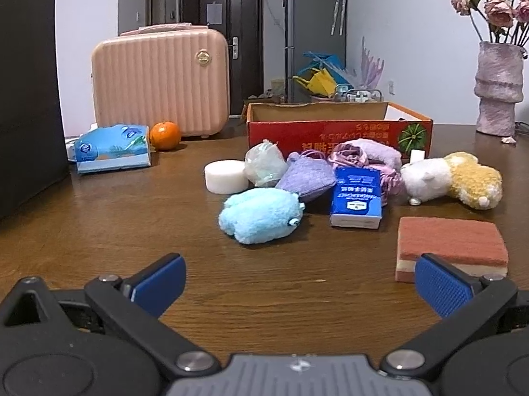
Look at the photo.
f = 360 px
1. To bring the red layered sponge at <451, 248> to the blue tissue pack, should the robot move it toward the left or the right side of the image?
left
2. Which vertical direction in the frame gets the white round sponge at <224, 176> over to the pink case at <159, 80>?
up
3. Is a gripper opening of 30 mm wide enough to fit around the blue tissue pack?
Nope
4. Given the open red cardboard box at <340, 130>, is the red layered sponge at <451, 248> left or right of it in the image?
right
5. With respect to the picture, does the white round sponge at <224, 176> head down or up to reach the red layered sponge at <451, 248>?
down
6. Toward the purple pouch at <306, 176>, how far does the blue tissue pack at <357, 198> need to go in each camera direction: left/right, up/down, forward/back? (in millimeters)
left: 54, up: 23, forward: 34
